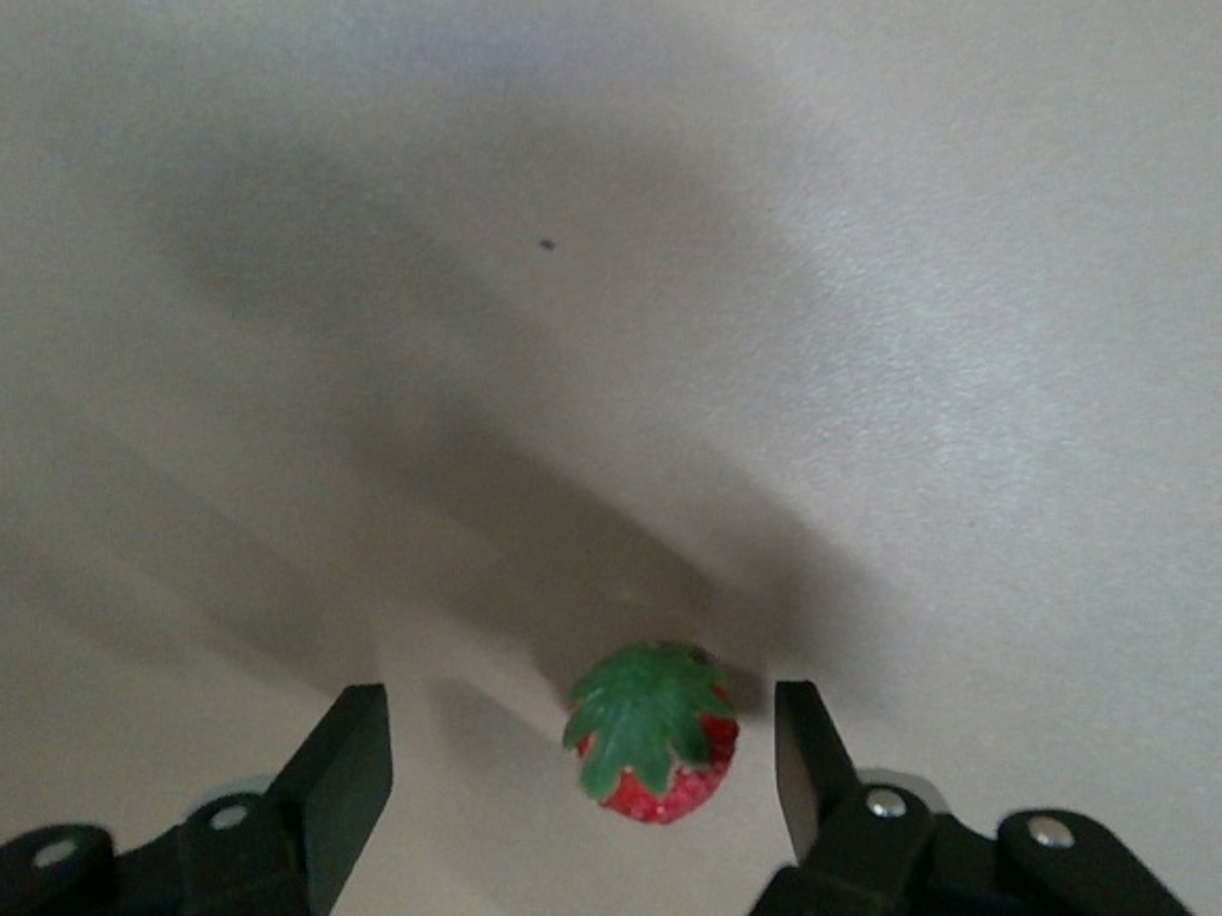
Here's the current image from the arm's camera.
- 4cm wide hole, the strawberry pass or not
- yes
- What distance separates the strawberry from the camera? (in cm)
- 13.7cm
